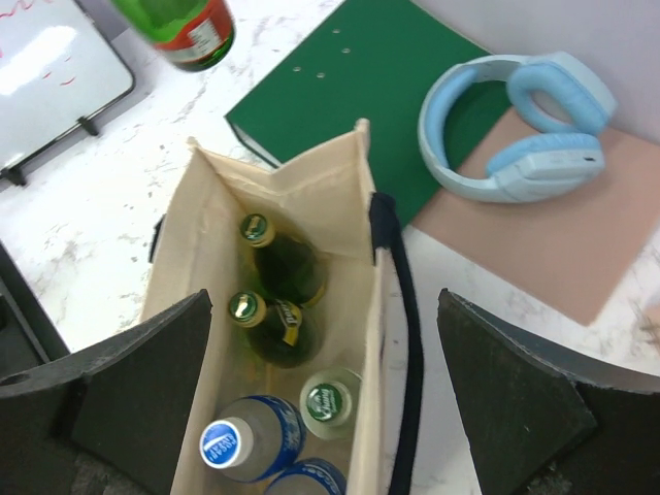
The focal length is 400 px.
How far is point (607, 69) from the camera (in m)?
0.459
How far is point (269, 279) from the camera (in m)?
0.406
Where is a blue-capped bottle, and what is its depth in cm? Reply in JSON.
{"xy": [255, 440], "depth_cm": 28.7}
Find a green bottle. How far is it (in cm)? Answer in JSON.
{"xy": [292, 273], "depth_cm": 40.9}
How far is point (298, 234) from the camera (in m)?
0.383
